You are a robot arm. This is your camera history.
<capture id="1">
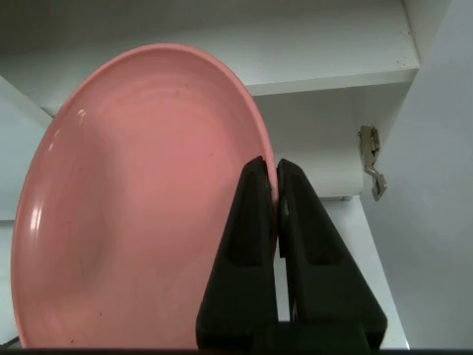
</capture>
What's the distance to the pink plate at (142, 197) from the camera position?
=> 182 millimetres
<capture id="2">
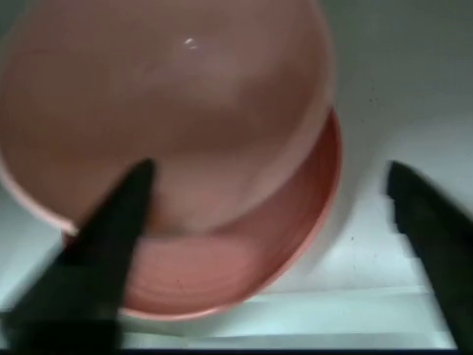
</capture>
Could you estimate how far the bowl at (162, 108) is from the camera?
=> 187 millimetres
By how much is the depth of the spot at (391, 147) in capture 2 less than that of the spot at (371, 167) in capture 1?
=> 282 millimetres
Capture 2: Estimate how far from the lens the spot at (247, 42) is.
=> 165 millimetres
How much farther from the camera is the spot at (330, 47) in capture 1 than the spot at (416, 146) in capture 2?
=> 142 millimetres
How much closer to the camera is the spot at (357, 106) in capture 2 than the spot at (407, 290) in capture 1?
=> 229 millimetres
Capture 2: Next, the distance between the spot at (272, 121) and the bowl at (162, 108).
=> 67 millimetres
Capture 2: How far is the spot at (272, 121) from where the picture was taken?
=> 161 millimetres
